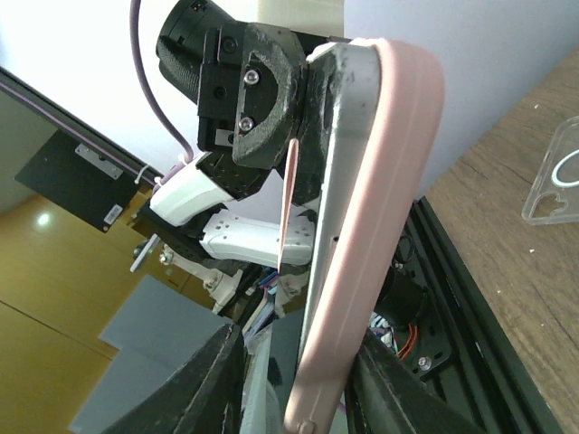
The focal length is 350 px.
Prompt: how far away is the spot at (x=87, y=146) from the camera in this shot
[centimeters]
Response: From where the picture was taken, the spot at (x=87, y=146) is about 73.1cm away.

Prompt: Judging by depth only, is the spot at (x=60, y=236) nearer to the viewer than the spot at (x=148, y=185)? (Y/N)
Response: N

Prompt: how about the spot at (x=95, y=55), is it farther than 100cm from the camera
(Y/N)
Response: N

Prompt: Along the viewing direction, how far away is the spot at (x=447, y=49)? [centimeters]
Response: The estimated depth of the spot at (x=447, y=49) from the camera is 59.0cm.

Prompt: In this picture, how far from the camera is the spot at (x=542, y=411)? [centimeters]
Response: The spot at (x=542, y=411) is at a depth of 27.7cm.

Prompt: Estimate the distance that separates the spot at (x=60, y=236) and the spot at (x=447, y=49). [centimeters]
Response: The actual distance between the spot at (x=60, y=236) and the spot at (x=447, y=49) is close to 372.8cm.

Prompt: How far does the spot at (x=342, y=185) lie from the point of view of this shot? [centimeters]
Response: The spot at (x=342, y=185) has a depth from the camera of 6.5cm.

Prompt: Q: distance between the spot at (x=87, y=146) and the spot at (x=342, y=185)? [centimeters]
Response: The actual distance between the spot at (x=87, y=146) and the spot at (x=342, y=185) is close to 80.4cm.

